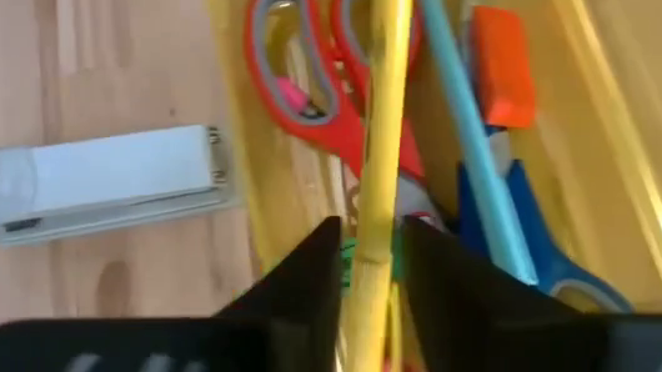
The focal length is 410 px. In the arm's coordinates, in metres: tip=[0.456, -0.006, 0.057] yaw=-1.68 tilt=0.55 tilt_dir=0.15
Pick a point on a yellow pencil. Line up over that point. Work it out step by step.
Yellow pencil: at (382, 125)
Where the gripper would land: (376, 230)
Error right in the image ≈ 0.002 m
Error up in the image ≈ 0.025 m
Image right, in the arm's axes = (cos(yaw), sin(yaw)) = (cos(-1.68), sin(-1.68)) = (-0.109, -0.994)
Image up, in the arm's axes = (-sin(yaw), cos(yaw)) = (0.994, -0.109)
Move = error right · image right + error up · image up = 0.002 · (-0.109, -0.994) + 0.025 · (0.994, -0.109) = (0.025, -0.005) m
Goal = tip + move = (0.456, -0.006) + (0.025, -0.005) = (0.481, -0.011) m
Length of the move = √(0.025² + (-0.005)²) = 0.025 m
Lined up before the move (within 0.02 m)? 0.025 ≥ 0.02, so no
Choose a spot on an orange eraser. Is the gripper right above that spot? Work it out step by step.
Orange eraser: at (503, 63)
Where the gripper would land: (376, 230)
Error right in the image ≈ 0.045 m
Error up in the image ≈ 0.062 m
Image right, in the arm's axes = (cos(yaw), sin(yaw)) = (cos(-1.68), sin(-1.68)) = (-0.109, -0.994)
Image up, in the arm's axes = (-sin(yaw), cos(yaw)) = (0.994, -0.109)
Move = error right · image right + error up · image up = 0.045 · (-0.109, -0.994) + 0.062 · (0.994, -0.109) = (0.057, -0.051) m
Goal = tip + move = (0.456, -0.006) + (0.057, -0.051) = (0.513, -0.057) m
Length of the move = √(0.057² + (-0.051)²) = 0.076 m
Lined up (within 0.02 m)? 0.076 ≥ 0.02, so no
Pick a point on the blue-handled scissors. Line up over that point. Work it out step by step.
Blue-handled scissors: at (535, 247)
Where the gripper would land: (376, 230)
Error right in the image ≈ 0.052 m
Error up in the image ≈ -0.005 m
Image right, in the arm's axes = (cos(yaw), sin(yaw)) = (cos(-1.68), sin(-1.68)) = (-0.109, -0.994)
Image up, in the arm's axes = (-sin(yaw), cos(yaw)) = (0.994, -0.109)
Move = error right · image right + error up · image up = 0.052 · (-0.109, -0.994) + (-0.005) · (0.994, -0.109) = (-0.011, -0.051) m
Goal = tip + move = (0.456, -0.006) + (-0.011, -0.051) = (0.445, -0.057) m
Length of the move = √((-0.011)² + (-0.051)²) = 0.052 m
Lined up before the move (within 0.02 m)? 0.052 ≥ 0.02, so no
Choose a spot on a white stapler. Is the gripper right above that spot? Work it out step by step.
White stapler: at (119, 181)
Where the gripper would land: (376, 230)
Error right in the image ≈ -0.090 m
Error up in the image ≈ 0.016 m
Image right, in the arm's axes = (cos(yaw), sin(yaw)) = (cos(-1.68), sin(-1.68)) = (-0.109, -0.994)
Image up, in the arm's axes = (-sin(yaw), cos(yaw)) = (0.994, -0.109)
Move = error right · image right + error up · image up = -0.090 · (-0.109, -0.994) + 0.016 · (0.994, -0.109) = (0.026, 0.088) m
Goal = tip + move = (0.456, -0.006) + (0.026, 0.088) = (0.482, 0.082) m
Length of the move = √(0.026² + 0.088²) = 0.092 m
Lined up (within 0.02 m)? 0.092 ≥ 0.02, so no
